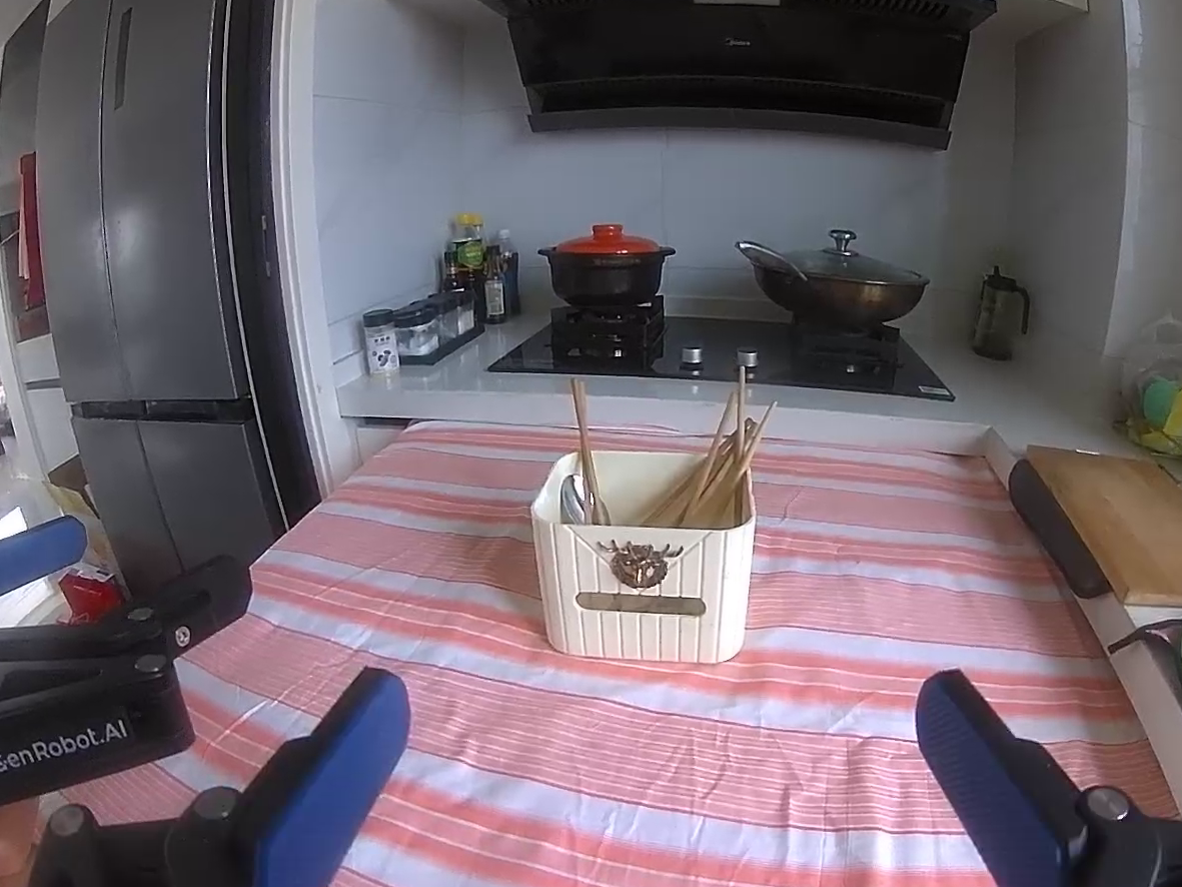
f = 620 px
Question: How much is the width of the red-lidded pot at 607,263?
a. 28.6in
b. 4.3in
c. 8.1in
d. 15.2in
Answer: c.

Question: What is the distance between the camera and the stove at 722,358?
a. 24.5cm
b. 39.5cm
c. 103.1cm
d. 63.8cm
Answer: c.

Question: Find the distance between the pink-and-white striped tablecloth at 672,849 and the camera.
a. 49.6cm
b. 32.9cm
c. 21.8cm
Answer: b.

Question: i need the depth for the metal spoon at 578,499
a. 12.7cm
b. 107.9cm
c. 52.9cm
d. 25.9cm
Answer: c.

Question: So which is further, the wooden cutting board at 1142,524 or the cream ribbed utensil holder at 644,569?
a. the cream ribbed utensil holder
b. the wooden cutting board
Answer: b.

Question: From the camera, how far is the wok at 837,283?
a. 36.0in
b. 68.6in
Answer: a.

